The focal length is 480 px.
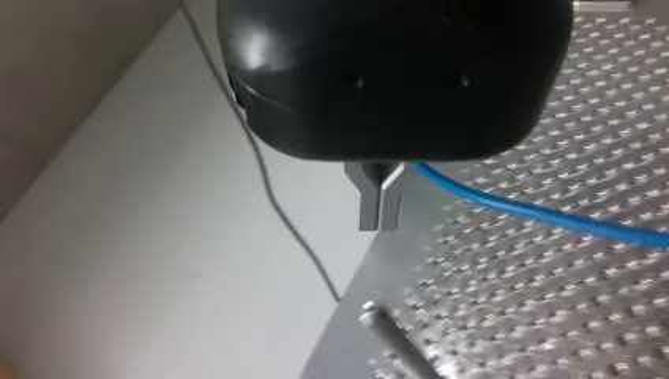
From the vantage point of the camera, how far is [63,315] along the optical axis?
154.9 centimetres

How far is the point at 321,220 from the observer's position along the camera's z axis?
52.77 inches

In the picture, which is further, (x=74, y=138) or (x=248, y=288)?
(x=74, y=138)

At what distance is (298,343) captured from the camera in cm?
115.1

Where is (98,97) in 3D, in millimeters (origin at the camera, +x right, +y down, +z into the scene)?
(-1124, -500, 2243)

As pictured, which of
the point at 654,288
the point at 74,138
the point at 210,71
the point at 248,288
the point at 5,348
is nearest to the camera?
the point at 654,288

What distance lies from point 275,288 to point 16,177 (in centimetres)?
146.7

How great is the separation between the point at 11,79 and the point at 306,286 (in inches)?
62.96

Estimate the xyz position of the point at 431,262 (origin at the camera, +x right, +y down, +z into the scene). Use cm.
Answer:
(7.2, 4.6, 37.4)

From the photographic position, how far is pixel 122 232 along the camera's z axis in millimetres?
1668

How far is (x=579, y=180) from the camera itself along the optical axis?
36.5cm

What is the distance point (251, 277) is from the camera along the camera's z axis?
1.326 meters

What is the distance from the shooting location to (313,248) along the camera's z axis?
129.8cm

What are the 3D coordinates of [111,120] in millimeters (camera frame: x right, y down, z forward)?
(-1008, -369, 2124)

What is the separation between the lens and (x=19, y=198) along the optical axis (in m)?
2.073

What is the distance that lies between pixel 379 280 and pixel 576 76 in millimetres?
249

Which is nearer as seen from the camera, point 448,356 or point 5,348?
point 448,356

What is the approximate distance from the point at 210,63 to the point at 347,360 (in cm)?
193.7

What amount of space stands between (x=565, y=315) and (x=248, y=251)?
114.6cm

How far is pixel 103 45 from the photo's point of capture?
2203mm

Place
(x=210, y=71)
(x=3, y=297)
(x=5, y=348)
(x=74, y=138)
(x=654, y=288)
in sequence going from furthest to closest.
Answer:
(x=74, y=138), (x=210, y=71), (x=3, y=297), (x=5, y=348), (x=654, y=288)

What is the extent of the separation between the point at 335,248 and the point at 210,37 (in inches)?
55.72

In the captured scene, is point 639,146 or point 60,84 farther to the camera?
point 60,84
